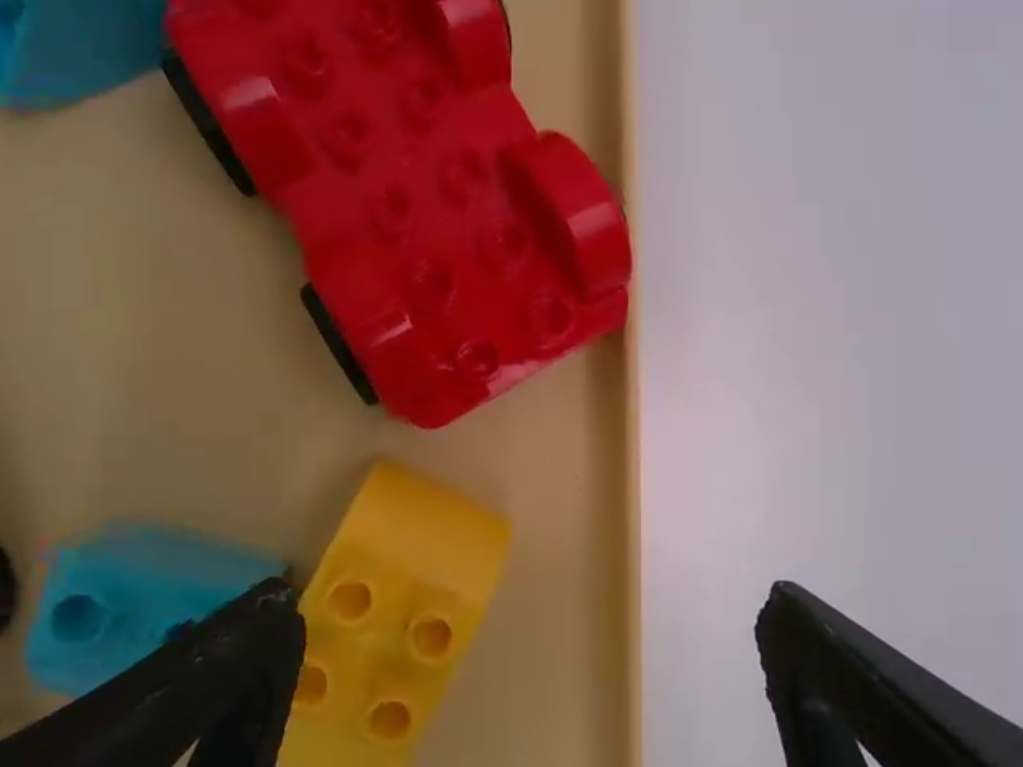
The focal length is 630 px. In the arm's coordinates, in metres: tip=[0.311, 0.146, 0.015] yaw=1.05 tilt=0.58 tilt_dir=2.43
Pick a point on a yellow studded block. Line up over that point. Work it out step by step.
Yellow studded block: pixel (392, 623)
Where the gripper would land: (509, 580)
Offset right in the picture ≈ -0.022 m
Offset up in the picture ≈ -0.007 m
Picture right, in the arm's axes = (cos(yaw), sin(yaw)) = (cos(1.05), sin(1.05)) = (0.498, 0.867)
Picture up, in the arm's axes = (-sin(yaw), cos(yaw)) = (-0.867, 0.498)
Move = offset right × picture right + offset up × picture up = -0.022 × (0.498, 0.867) + (-0.007) × (-0.867, 0.498) = (-0.005, -0.023) m
Target = tip + move = (0.311, 0.146) + (-0.005, -0.023) = (0.306, 0.123) m
Distance to move = √((-0.005)² + (-0.023)²) = 0.024 m
Already lined up (within 0.02 m)? 0.024 ≥ 0.02, so no
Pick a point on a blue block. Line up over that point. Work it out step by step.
Blue block: pixel (136, 604)
Where the gripper would land: (509, 580)
Offset right in the picture ≈ -0.065 m
Offset up in the picture ≈ -0.001 m
Picture right, in the arm's axes = (cos(yaw), sin(yaw)) = (cos(1.05), sin(1.05)) = (0.498, 0.867)
Picture up, in the arm's axes = (-sin(yaw), cos(yaw)) = (-0.867, 0.498)
Move = offset right × picture right + offset up × picture up = -0.065 × (0.498, 0.867) + (-0.001) × (-0.867, 0.498) = (-0.032, -0.057) m
Target = tip + move = (0.311, 0.146) + (-0.032, -0.057) = (0.279, 0.089) m
Distance to move = √((-0.032)² + (-0.057)²) = 0.065 m
Already lined up (within 0.02 m)? 0.065 ≥ 0.02, so no
